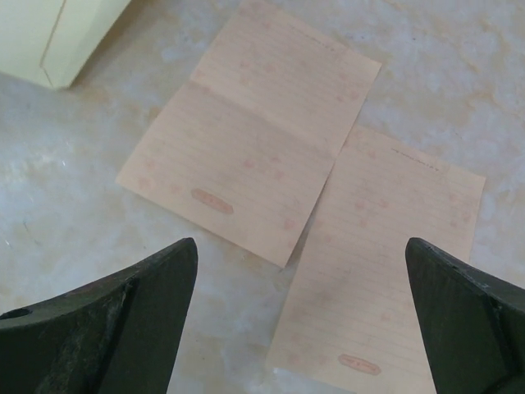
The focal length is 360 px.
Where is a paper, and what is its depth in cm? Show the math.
Pixel: (230, 163)
Opposite edges: (182, 88), (332, 164)
Size in pixels = sqrt((332 - 182)**2 + (164 - 88)**2) = 168 px
True size ~ 13.8 cm
Depth = focal length * true size / size in pixels = 360 * 13.8 / 168 = 29.6 cm
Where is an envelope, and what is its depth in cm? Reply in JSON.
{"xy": [31, 38], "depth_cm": 27.2}
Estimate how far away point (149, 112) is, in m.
0.279
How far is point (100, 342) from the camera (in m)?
0.079
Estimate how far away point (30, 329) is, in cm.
6.2
